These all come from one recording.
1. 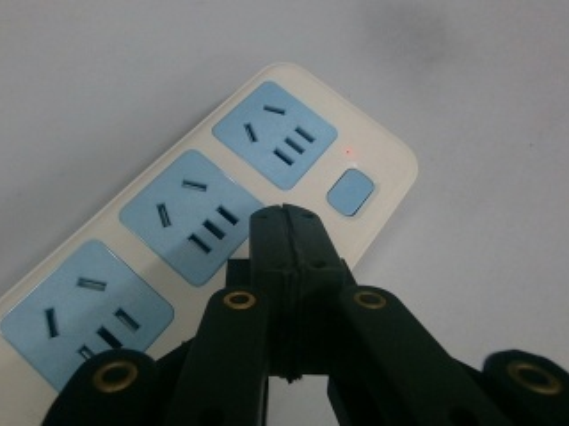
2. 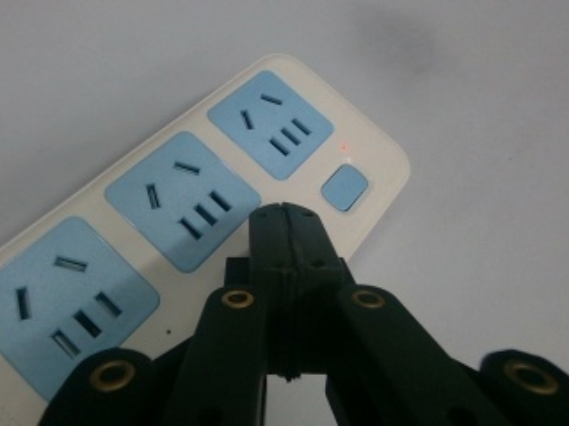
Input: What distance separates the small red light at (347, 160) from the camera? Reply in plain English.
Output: 13.4 cm, roughly.
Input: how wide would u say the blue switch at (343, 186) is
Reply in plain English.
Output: About 1.1 cm, judging by the image.
